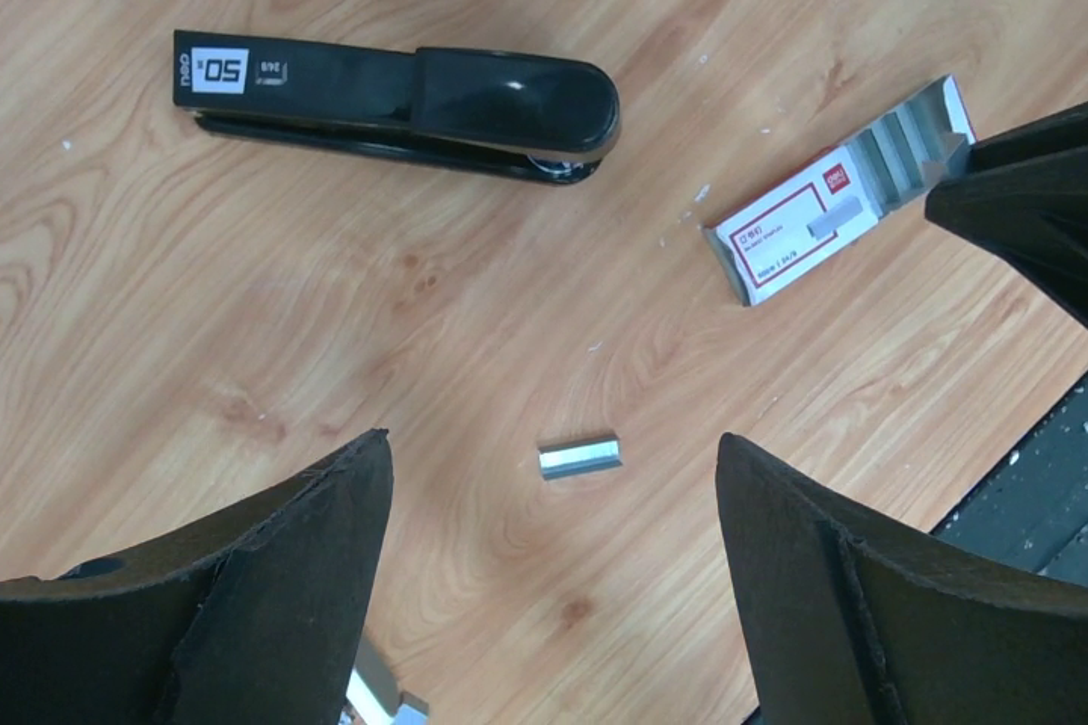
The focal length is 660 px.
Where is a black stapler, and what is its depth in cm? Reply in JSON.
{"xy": [505, 114], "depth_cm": 19.6}
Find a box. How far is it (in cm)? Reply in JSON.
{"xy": [878, 172], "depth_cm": 27.9}
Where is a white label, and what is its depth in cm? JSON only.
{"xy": [219, 64], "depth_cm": 20.4}
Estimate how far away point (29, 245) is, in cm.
23.8
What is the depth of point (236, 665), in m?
0.076
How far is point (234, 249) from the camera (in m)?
0.251
